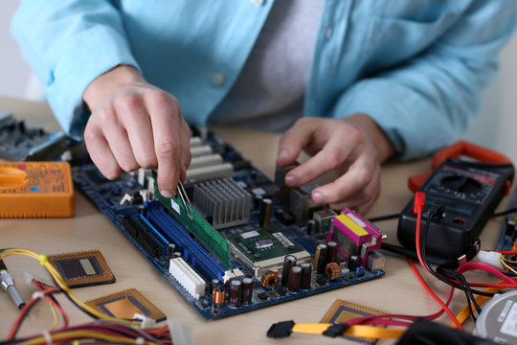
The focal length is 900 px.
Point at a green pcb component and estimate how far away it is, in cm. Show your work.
Position in the image: (196, 225)
Edges: (152, 176), (232, 267)
Size in the image = √((232 - 152)² + (267 - 176)²) = 121 px
True size ≈ 10.2 cm
Depth = focal length · true size / size in the image = 900 · 10.2 / 121 = 75.9 cm
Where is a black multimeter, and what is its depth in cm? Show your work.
Position in the image: (459, 205)
Edges: (412, 248), (508, 163)
Size in the image = √((508 - 412)² + (248 - 163)²) = 128 px
True size ≈ 12.5 cm
Depth = focal length · true size / size in the image = 900 · 12.5 / 128 = 87.9 cm
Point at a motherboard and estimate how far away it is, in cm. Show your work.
Position in the image: (236, 234)
Edges: (76, 182), (383, 271)
Size in the image = √((383 - 76)² + (271 - 182)²) = 320 px
True size ≈ 28.4 cm
Depth = focal length · true size / size in the image = 900 · 28.4 / 320 = 79.9 cm
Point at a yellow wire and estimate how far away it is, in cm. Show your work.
Position in the image: (351, 331)
Edges: (293, 327), (402, 333)
Size in the image = √((402 - 293)² + (333 - 327)²) = 109 px
True size ≈ 8.2 cm
Depth = focal length · true size / size in the image = 900 · 8.2 / 109 = 67.7 cm
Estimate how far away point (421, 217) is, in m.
0.829
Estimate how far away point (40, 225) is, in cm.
80.9
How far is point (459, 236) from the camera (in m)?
0.812
